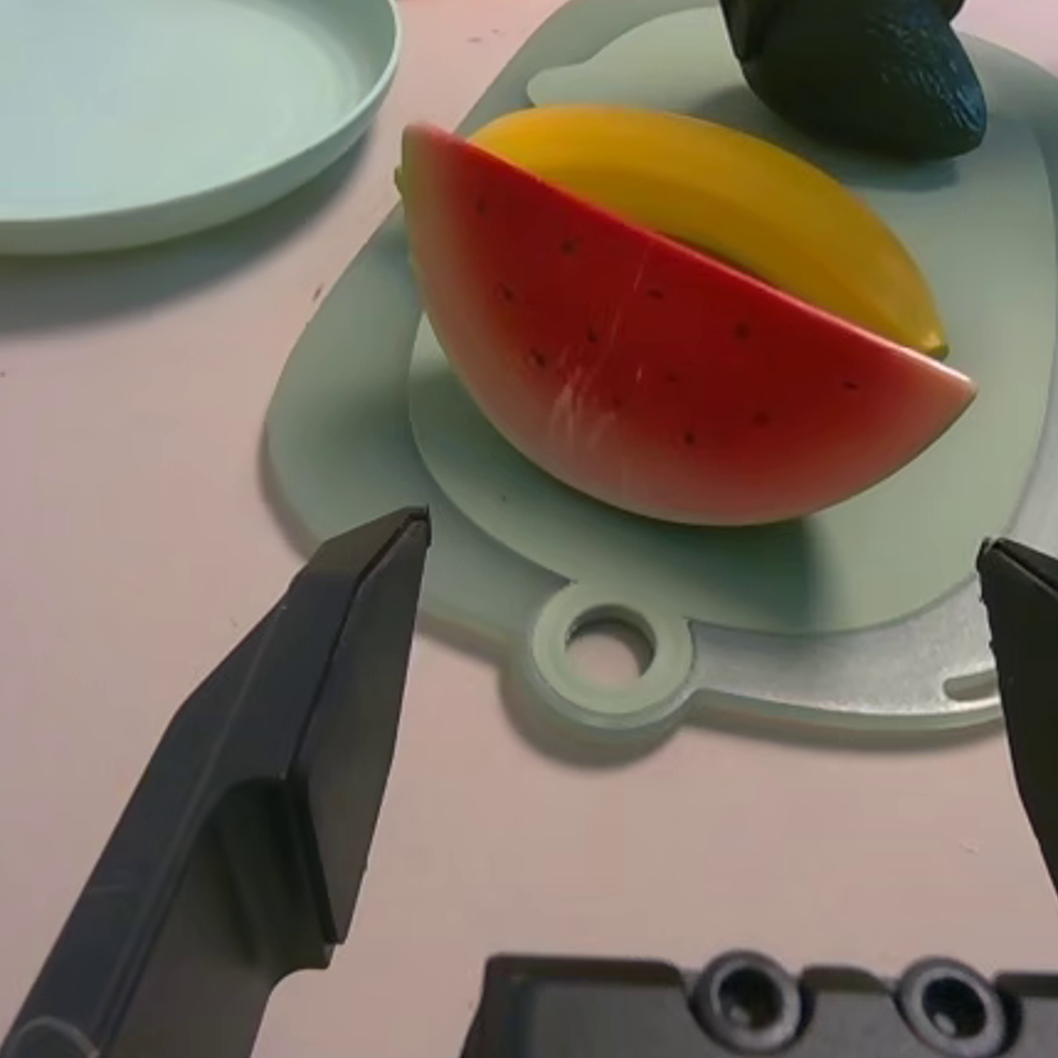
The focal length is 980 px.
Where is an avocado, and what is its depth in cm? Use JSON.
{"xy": [861, 65], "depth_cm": 30.5}
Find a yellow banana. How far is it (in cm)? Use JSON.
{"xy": [691, 181], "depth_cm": 28.0}
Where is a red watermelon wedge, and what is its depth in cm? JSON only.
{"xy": [664, 381], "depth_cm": 19.1}
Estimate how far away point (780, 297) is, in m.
0.18
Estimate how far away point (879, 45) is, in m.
0.30
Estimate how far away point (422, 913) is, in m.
0.17
